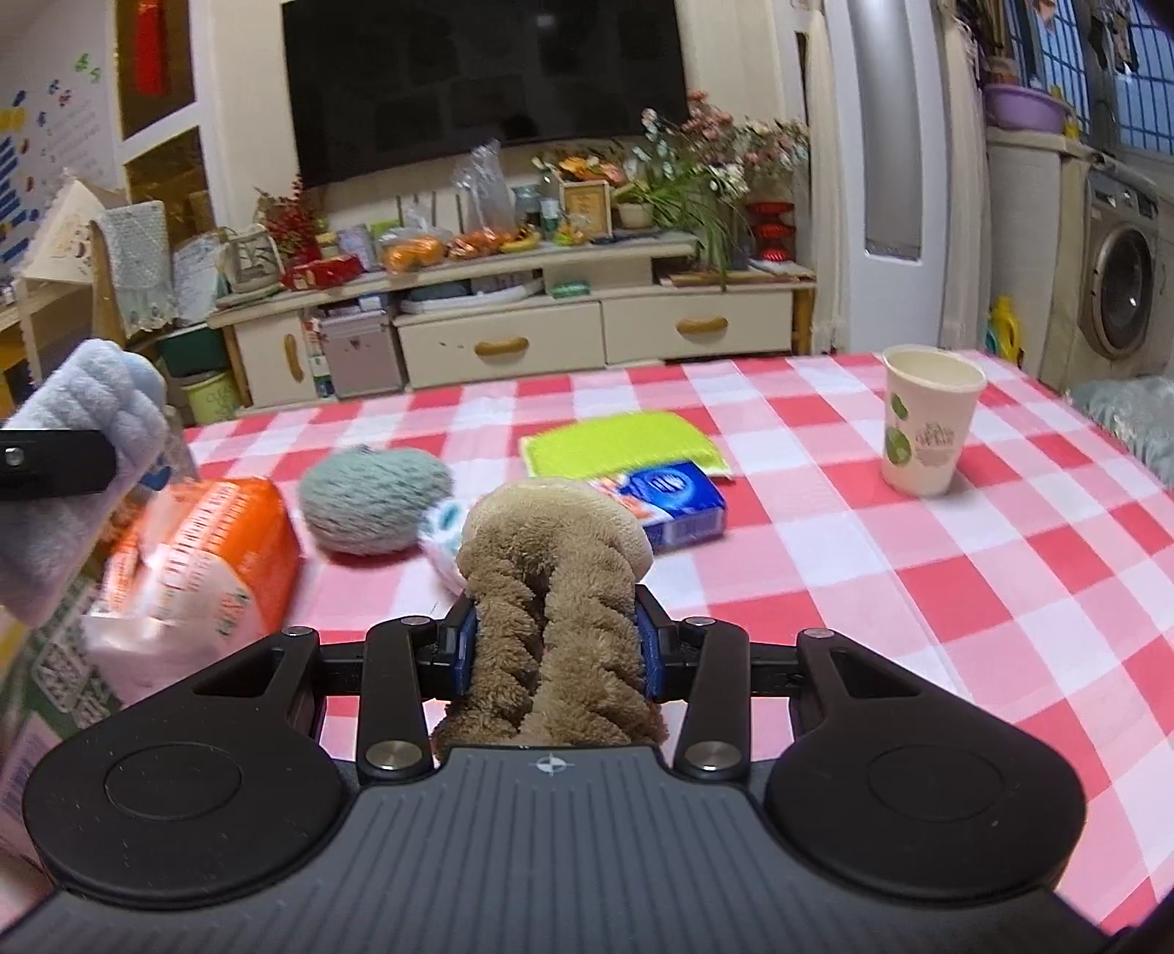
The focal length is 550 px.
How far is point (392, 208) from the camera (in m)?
1.390
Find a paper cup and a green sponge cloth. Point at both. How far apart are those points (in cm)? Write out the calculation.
Paper cup: at (935, 389), depth ~ 23.7 cm
Green sponge cloth: at (646, 439), depth ~ 32.8 cm
Offset across the image ~ 14.8 cm
Depth offset = 32.8 - 23.7 = 9.1 cm
Straight-line distance = sqrt(offset across the image**2 + depth offset**2) = sqrt(14.8**2 + 9.1**2) = 17.4 cm
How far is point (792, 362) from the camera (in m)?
0.469
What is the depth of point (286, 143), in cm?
127.6
